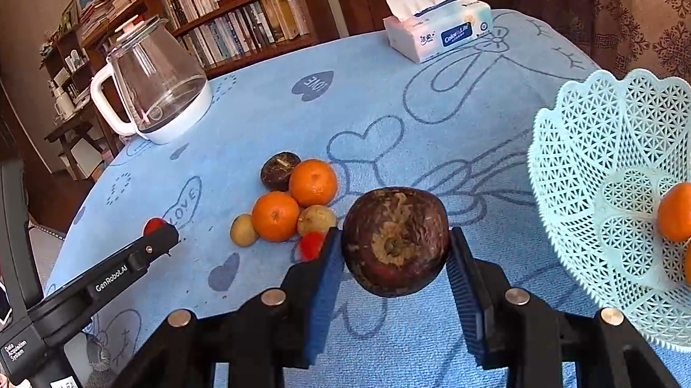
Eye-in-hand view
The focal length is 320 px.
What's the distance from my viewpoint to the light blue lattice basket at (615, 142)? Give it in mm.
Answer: 211 millimeters
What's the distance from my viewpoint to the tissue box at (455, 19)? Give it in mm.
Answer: 383 millimeters
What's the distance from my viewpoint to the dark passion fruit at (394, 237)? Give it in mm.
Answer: 108 millimeters
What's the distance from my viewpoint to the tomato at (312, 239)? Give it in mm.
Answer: 209 millimeters
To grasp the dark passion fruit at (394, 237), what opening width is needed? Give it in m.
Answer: 0.038 meters
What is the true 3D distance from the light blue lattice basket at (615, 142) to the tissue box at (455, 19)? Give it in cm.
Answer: 25.7 centimeters
